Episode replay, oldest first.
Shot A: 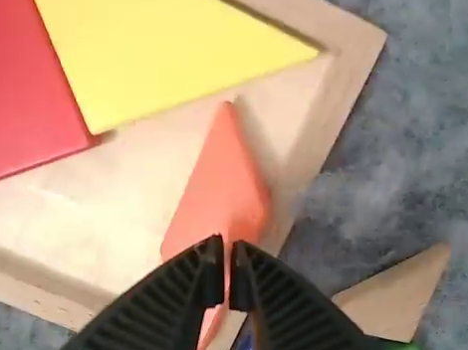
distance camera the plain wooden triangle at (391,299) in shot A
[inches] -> 6
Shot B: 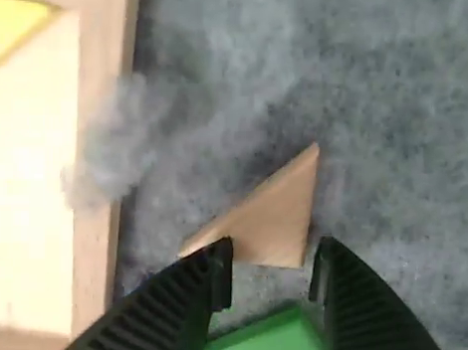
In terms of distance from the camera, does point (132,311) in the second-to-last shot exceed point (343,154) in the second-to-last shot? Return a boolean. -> false
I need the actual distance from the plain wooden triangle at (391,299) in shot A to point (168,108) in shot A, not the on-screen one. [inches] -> 4
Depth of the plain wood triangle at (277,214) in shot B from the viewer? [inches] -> 4
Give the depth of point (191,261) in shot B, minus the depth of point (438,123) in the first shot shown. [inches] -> -1
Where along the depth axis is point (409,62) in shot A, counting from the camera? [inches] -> 5
